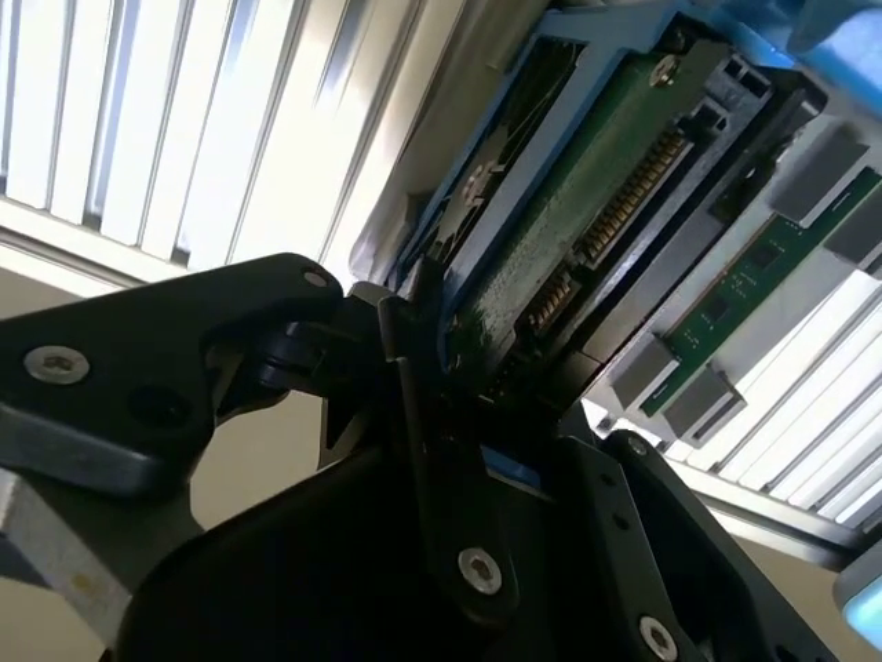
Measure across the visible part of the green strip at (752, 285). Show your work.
True size ≈ 2.1 cm
Opposite edges: (731, 264), (765, 297)
Size in the image = sqrt((765 - 731)^2 + (297 - 264)^2) = 47 px
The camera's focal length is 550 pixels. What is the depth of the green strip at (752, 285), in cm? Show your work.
Distance = focal length * true size / size in the image = 550 * 2.1 / 47 = 24.6 cm
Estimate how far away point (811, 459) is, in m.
0.320
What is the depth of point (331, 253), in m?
0.253
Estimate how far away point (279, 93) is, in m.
0.218
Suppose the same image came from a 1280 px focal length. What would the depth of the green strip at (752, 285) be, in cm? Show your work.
Distance = focal length * true size / size in the image = 1280 * 2.1 / 47 = 57.2 cm
